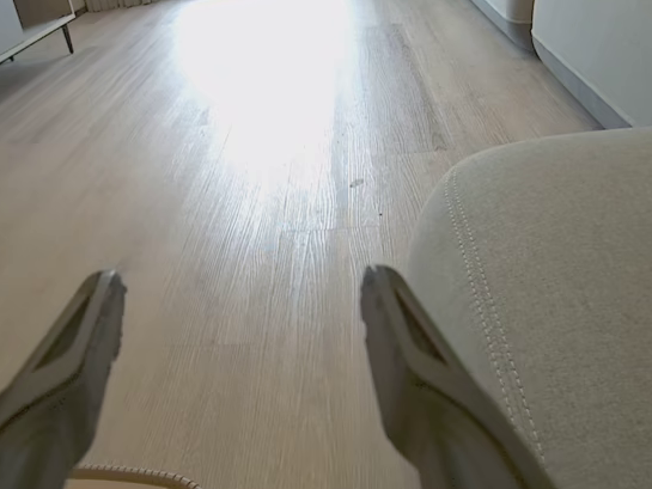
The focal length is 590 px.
distance from camera to the seat seen at 646,335: 1.1 feet
point 599,426 distance from lens: 1.0 feet
point 81,13 distance from lens: 11.3 feet
closer one (point 25,118, point 270,252): point 270,252
point 126,5 z distance from camera: 11.5 feet
